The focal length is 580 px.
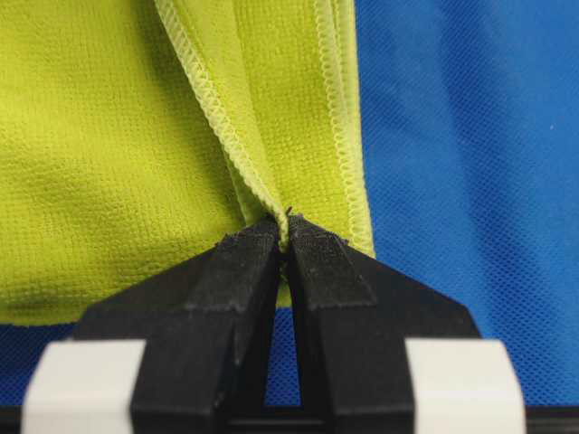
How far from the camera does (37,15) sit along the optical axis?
175 millimetres

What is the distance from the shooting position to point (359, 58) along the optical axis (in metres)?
0.18

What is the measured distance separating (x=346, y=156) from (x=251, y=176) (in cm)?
3.1

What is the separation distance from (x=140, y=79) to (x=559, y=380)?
151 millimetres

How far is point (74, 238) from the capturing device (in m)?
0.16

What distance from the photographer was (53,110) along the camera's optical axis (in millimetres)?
171

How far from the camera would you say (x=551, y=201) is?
179 mm

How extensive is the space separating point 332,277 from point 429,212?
0.09m

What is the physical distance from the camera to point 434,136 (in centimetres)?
18.1

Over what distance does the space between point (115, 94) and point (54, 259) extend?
52 mm

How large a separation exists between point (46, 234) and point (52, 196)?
0.036 feet

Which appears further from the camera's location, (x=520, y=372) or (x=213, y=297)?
(x=520, y=372)

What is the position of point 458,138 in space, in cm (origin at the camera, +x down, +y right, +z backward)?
(-2.4, 5.6, -18.1)

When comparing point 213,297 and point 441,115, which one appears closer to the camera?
point 213,297

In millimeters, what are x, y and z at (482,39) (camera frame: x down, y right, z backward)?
(-57, 66, -187)

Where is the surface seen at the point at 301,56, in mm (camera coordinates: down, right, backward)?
(-47, 7, -172)

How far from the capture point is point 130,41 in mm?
175

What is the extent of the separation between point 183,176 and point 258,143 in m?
0.03

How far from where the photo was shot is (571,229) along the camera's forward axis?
17.7cm

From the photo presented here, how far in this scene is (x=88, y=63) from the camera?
17.4 centimetres
